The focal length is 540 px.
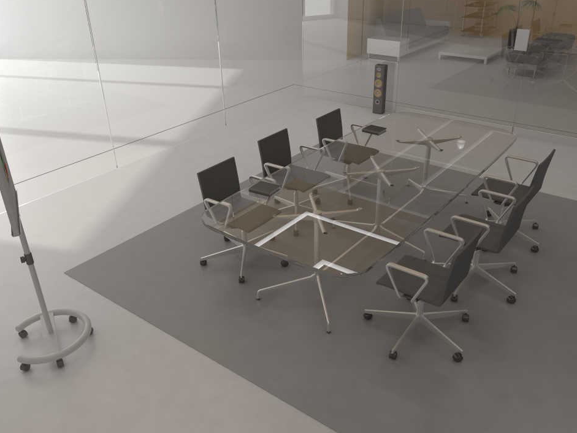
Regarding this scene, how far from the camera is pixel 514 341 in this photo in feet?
12.0

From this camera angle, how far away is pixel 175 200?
5680 mm

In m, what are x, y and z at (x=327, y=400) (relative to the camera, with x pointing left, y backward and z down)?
(-0.23, -3.22, 1.10)

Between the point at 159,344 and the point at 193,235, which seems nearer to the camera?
the point at 159,344

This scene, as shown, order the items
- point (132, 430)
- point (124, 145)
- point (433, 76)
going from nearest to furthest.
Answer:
point (132, 430) < point (124, 145) < point (433, 76)

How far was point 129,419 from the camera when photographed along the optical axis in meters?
3.14

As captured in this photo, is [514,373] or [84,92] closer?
[514,373]

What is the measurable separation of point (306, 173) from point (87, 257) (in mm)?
2040

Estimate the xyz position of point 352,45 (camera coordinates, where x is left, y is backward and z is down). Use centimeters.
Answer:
(-96, -812, -255)

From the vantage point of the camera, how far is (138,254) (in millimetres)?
4737

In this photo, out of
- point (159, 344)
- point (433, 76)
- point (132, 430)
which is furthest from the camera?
point (433, 76)

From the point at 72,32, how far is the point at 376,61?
168 inches

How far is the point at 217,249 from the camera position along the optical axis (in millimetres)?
4778

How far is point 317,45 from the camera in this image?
8.52 metres

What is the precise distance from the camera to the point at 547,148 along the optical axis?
672cm

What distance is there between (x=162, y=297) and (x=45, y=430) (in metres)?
1.32

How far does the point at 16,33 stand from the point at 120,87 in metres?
1.28

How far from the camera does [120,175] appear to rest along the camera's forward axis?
6.30 meters

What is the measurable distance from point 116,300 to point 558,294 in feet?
11.0

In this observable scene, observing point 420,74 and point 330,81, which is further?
point 330,81

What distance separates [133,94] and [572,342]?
517cm

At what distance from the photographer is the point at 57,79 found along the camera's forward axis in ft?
18.4

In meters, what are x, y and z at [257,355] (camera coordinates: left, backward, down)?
(0.20, -3.58, 0.92)
